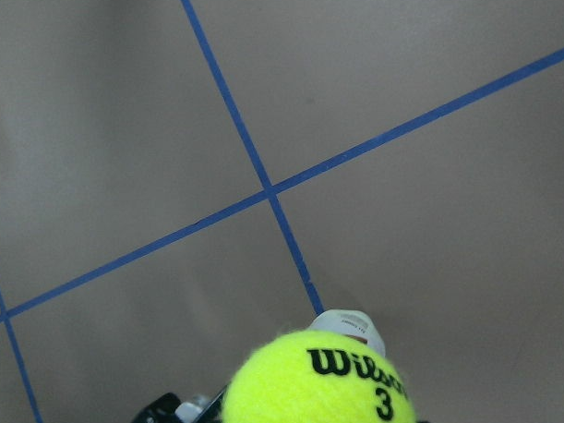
Estimate depth: pixel (506,258). 0.391 m.
Give an estimate of the distance between pixel (463,300) and pixel (506,258). 0.055 m.
Find the real distance, not the image one, between pixel (227,172) and pixel (199,299). 0.147 m.
In three-dimensional space, how far apart are pixel (78,230) and pixel (554,312)? 0.521 m.
Is pixel (199,299) more remote from the camera than pixel (554,312)? Yes.
For this image, determine the depth of pixel (463,300). 0.401 m.
